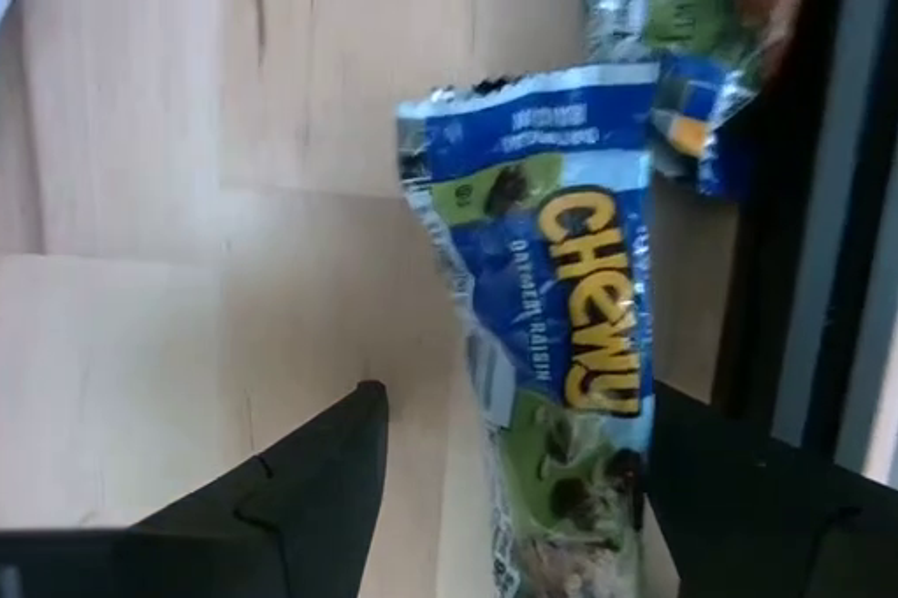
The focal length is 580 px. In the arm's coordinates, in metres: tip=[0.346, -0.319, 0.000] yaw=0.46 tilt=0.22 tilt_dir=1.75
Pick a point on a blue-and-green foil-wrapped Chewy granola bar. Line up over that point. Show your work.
Blue-and-green foil-wrapped Chewy granola bar: pixel (564, 370)
Spot straight below the gripper: (525, 410)
Gap right in the picture ≈ 0.002 m
Gap up in the picture ≈ 0.013 m
Picture right, in the arm's axes = (cos(yaw), sin(yaw)) = (cos(0.46), sin(0.46)) = (0.896, 0.444)
Picture up, in the arm's axes = (-sin(yaw), cos(yaw)) = (-0.444, 0.896)
Move = gap right * picture right + gap up * picture up = 0.002 * (0.896, 0.444) + 0.013 * (-0.444, 0.896) = (-0.004, 0.013) m
Goal = tip + move = (0.346, -0.319) + (-0.004, 0.013) = (0.342, -0.306) m
Length of the move = sqrt((-0.004)^2 + 0.013^2) = 0.014 m
Lined up before moving (within 0.02 m)? 0.014 < 0.02, so yes
